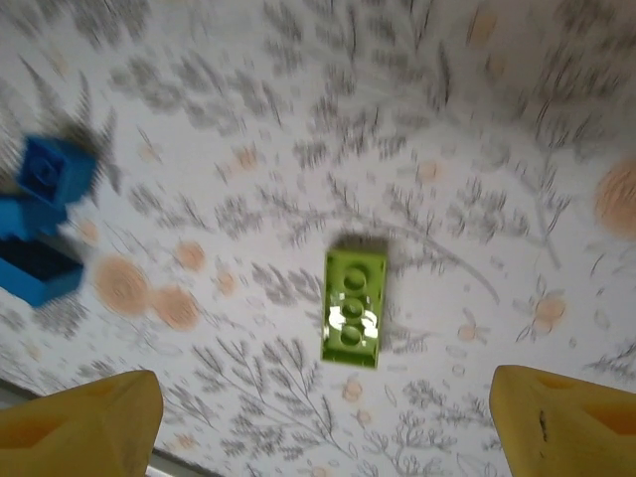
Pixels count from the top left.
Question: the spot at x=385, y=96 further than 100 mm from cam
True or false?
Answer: True

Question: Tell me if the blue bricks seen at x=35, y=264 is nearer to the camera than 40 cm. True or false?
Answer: True

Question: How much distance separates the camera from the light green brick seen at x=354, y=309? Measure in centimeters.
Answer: 20.8 cm

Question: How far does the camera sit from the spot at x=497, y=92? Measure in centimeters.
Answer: 17.9 cm

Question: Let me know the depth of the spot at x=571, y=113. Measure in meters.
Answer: 0.174 m

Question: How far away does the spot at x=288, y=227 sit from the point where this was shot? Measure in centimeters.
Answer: 21.7 cm

